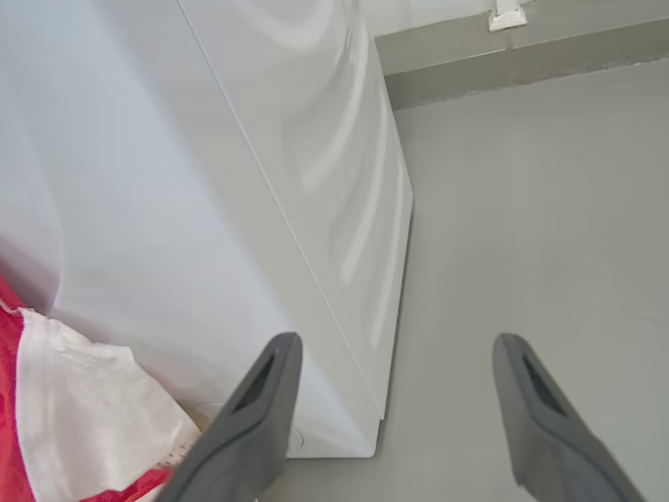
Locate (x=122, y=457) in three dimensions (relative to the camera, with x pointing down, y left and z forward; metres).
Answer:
(0.142, 0.146, 0.341)

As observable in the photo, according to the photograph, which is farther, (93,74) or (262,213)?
(262,213)

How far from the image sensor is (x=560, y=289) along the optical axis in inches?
20.30

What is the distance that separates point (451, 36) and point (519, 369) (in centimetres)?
100.0

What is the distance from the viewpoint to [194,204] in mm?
246

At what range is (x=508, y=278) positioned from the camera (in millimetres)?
556

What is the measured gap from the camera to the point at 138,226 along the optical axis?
0.266m

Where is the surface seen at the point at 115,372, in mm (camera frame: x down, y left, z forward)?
(82, 146, 335)

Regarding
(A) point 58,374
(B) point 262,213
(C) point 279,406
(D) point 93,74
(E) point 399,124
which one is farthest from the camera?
(E) point 399,124

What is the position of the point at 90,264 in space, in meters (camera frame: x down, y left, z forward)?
(0.008, 0.143, 0.298)

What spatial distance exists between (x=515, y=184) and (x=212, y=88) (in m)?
0.536

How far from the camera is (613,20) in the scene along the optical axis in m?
0.824

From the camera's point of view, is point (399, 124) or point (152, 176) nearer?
point (152, 176)

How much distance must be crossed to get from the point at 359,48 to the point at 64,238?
0.353 metres

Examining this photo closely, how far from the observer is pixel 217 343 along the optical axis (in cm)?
33.1

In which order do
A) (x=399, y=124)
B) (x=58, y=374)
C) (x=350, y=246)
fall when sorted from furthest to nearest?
(x=399, y=124), (x=350, y=246), (x=58, y=374)

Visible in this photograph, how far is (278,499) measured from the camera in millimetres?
451

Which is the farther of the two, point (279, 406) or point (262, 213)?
point (262, 213)

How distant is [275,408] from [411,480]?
389 mm

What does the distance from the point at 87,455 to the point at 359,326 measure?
218 millimetres

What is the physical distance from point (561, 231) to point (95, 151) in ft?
1.708

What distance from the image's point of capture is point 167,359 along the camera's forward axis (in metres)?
0.358

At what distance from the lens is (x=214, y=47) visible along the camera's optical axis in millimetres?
249
